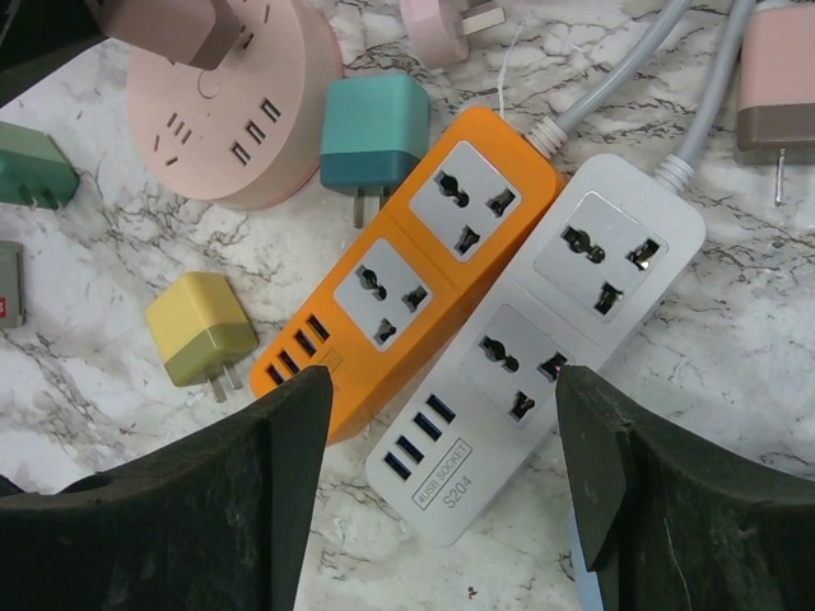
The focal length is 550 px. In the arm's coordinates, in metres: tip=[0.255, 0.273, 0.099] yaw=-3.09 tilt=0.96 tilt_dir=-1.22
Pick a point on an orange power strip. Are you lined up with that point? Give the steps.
Orange power strip: at (392, 302)
Where the gripper would land if it went straight down: (508, 362)
Error right in the picture ≈ -0.046 m
Error up in the picture ≈ 0.022 m
Picture right, in the arm's axes = (cos(yaw), sin(yaw)) = (cos(-3.09), sin(-3.09)) = (-0.999, -0.052)
Picture up, in the arm's axes = (-sin(yaw), cos(yaw)) = (0.052, -0.999)
Move = error right × picture right + error up × picture up = -0.046 × (-0.999, -0.052) + 0.022 × (0.052, -0.999) = (0.047, -0.020) m
New position = tip + move = (0.255, 0.273) + (0.047, -0.020) = (0.302, 0.253) m
Distance to move = √(0.047² + (-0.020)²) = 0.051 m
Lined up (within 0.02 m)? 0.051 ≥ 0.02, so no
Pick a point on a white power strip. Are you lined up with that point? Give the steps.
White power strip: at (614, 242)
Where the gripper would land if it went straight down: (508, 362)
Error right in the picture ≈ 0.039 m
Error up in the picture ≈ 0.041 m
Picture right, in the arm's axes = (cos(yaw), sin(yaw)) = (cos(-3.09), sin(-3.09)) = (-0.999, -0.052)
Picture up, in the arm's axes = (-sin(yaw), cos(yaw)) = (0.052, -0.999)
Move = error right × picture right + error up × picture up = 0.039 × (-0.999, -0.052) + 0.041 × (0.052, -0.999) = (-0.037, -0.043) m
New position = tip + move = (0.255, 0.273) + (-0.037, -0.043) = (0.218, 0.230) m
Distance to move = √((-0.037)² + (-0.043)²) = 0.057 m
Lined up (within 0.02 m)? 0.057 ≥ 0.02, so no
